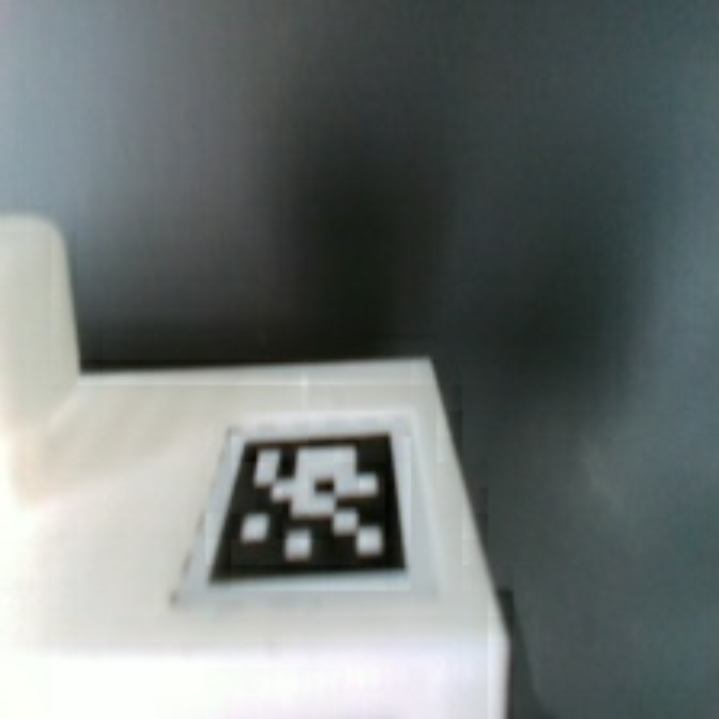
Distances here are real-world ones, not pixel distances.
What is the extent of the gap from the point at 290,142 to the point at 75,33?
42 mm

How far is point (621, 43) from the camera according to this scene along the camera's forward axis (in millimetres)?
95

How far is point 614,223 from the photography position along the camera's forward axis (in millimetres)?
101

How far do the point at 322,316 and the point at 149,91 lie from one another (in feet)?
0.135

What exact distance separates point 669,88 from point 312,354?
75 millimetres

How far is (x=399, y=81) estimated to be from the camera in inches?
3.81

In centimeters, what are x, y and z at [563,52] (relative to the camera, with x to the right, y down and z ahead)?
(3.7, -3.2, 9.6)

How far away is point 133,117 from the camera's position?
9.9cm

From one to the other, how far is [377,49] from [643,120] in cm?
5.2

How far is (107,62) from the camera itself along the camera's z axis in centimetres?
9.7

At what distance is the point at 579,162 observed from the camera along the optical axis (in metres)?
0.099

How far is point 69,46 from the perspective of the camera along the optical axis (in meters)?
0.096

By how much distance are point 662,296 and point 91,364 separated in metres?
0.119

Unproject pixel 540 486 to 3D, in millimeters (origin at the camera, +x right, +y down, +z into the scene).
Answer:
(39, 16, 111)

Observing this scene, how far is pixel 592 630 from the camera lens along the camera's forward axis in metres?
0.118

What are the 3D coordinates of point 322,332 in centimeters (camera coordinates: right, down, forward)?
(-0.9, -0.3, 10.6)

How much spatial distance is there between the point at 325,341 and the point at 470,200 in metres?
0.034

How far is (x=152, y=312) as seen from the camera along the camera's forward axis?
0.346 ft
